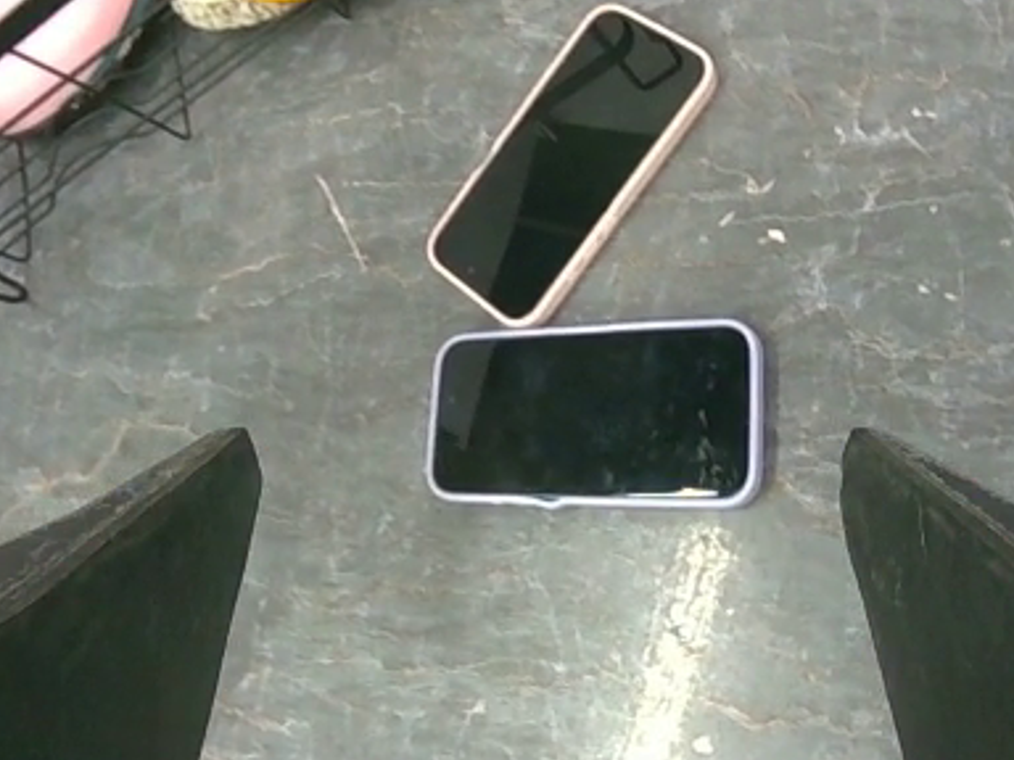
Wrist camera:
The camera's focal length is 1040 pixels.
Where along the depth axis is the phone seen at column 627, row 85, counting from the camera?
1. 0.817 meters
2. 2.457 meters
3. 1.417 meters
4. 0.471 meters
4
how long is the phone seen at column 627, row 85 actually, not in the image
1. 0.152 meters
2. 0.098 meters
1
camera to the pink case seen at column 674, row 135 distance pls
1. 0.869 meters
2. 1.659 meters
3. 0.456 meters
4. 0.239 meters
3
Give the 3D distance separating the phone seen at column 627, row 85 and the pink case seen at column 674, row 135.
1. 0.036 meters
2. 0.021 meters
1
